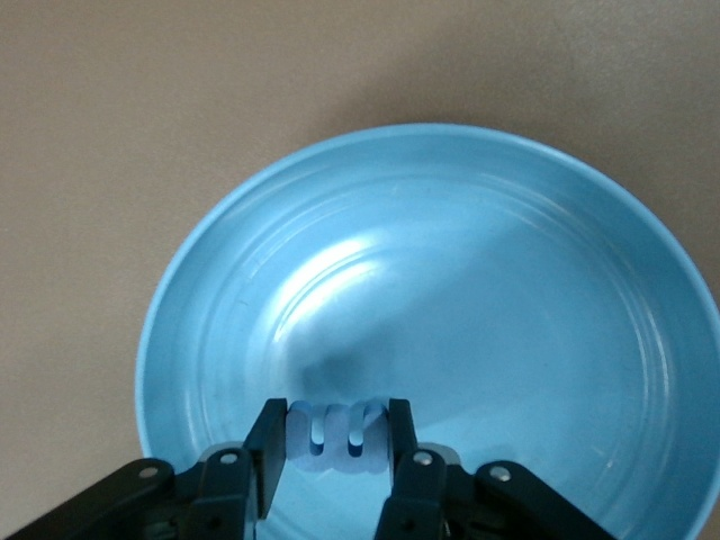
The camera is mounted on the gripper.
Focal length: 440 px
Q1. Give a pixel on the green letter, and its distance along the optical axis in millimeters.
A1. No green letter in view, so I can't say.

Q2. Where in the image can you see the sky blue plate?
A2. column 450, row 314

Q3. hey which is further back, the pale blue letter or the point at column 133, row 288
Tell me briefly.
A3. It would be the point at column 133, row 288.

